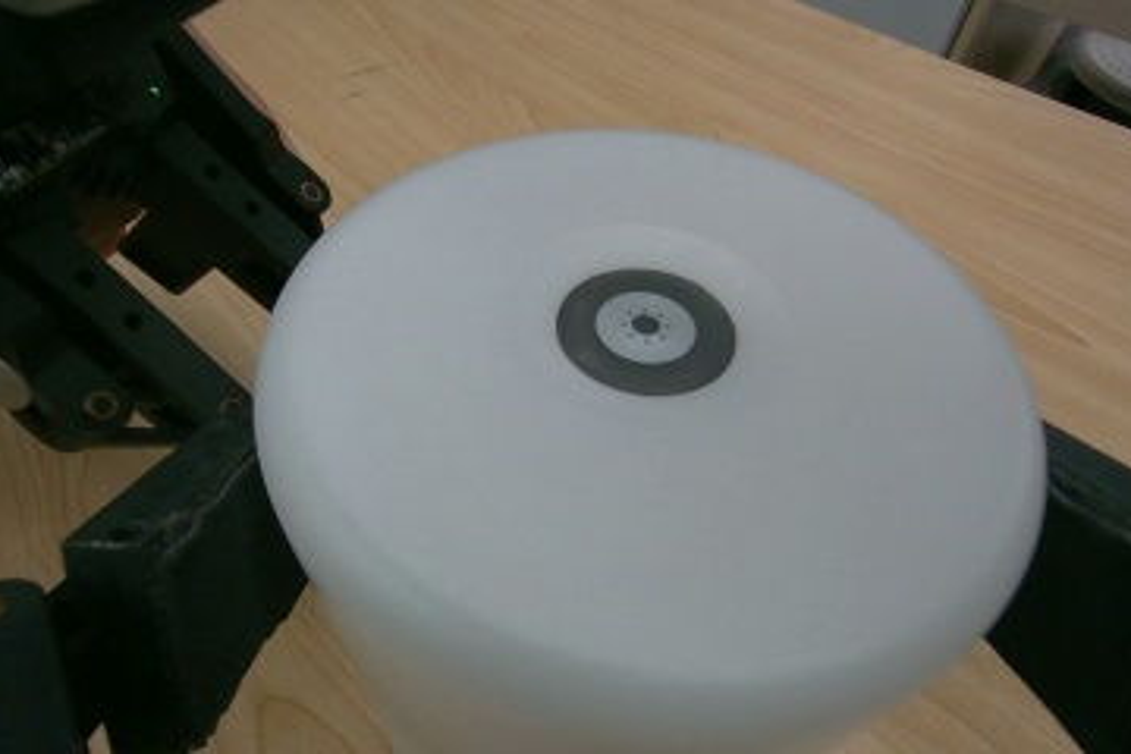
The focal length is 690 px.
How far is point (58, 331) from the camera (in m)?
0.115
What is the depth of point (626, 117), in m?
0.344
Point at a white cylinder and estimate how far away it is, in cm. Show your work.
Position in the image: (645, 457)
Opposite edges: (259, 442), (1041, 442)
Span in pixels = 1041 - 259 = 782 px
Actual span ≈ 7.3 cm
Distance = focal length · actual span / span in pixels = 690 · 7.3 / 782 = 6.4 cm
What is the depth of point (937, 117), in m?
0.356
